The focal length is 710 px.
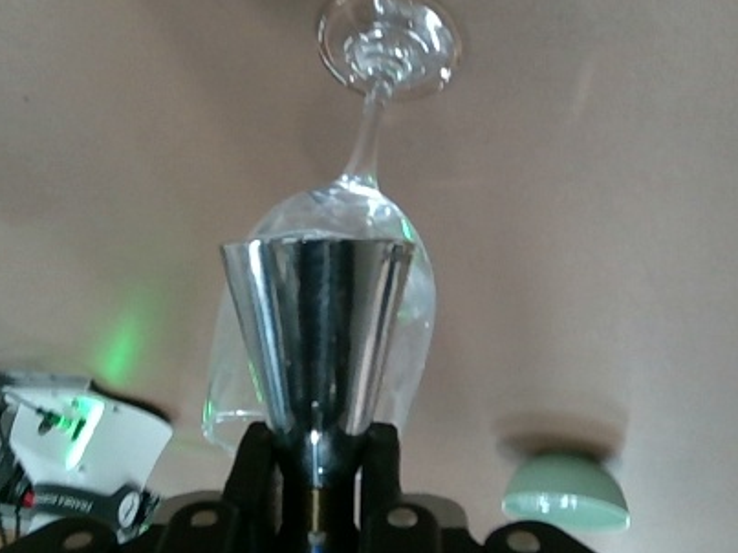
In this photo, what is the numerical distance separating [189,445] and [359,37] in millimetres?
834

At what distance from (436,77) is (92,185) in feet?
0.876

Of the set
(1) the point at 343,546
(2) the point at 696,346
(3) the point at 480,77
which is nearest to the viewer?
(1) the point at 343,546

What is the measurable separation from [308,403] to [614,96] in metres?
0.255

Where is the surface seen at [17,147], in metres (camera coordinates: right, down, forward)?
(-0.230, -0.085, 0.456)

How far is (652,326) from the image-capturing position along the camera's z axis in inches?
20.30

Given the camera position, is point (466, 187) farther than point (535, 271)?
No

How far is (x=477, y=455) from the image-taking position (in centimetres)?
83.8

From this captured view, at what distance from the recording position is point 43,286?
2.101ft

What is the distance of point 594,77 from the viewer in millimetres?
326

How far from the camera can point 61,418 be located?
2.887ft

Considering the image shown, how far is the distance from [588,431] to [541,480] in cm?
8.3

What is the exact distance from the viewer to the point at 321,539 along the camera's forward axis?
0.144m

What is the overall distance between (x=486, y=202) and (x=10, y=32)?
0.280 meters

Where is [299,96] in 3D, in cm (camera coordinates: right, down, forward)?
(-3.7, -9.6, 37.1)

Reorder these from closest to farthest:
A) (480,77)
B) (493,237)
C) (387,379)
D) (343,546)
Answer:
(343,546) → (387,379) → (480,77) → (493,237)

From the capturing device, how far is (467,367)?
633 millimetres

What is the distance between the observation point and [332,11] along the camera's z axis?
31.8 centimetres

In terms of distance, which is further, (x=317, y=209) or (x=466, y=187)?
(x=466, y=187)

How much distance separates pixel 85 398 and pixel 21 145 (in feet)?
1.592

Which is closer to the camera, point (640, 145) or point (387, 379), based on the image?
point (387, 379)

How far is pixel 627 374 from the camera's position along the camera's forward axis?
59.1 cm

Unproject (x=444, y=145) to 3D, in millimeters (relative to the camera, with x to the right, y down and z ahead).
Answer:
(41, -72, 386)
